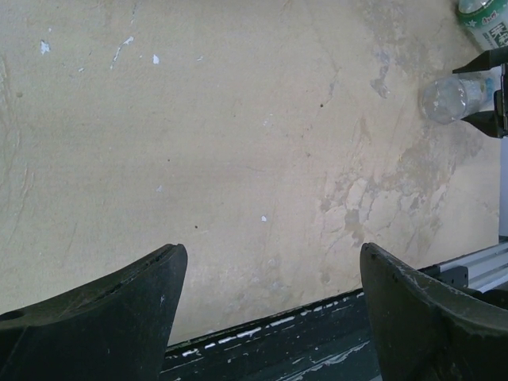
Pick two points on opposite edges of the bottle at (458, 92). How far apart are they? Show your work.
Real size ≈ 6.1 cm
Opposite edges: (453, 74), (466, 115)
Apparent size = √((466 - 453)² + (115 - 74)²) = 43 px
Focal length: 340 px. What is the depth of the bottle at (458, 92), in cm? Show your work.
Distance from the camera = focal length × real size / apparent size = 340 × 6.1 / 43 = 48.2 cm
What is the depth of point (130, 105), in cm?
25.5
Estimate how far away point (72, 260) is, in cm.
23.7
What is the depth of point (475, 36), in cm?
52.5
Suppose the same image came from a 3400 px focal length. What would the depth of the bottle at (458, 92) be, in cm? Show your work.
Distance from the camera = focal length × real size / apparent size = 3400 × 6.1 / 43 = 482.3 cm
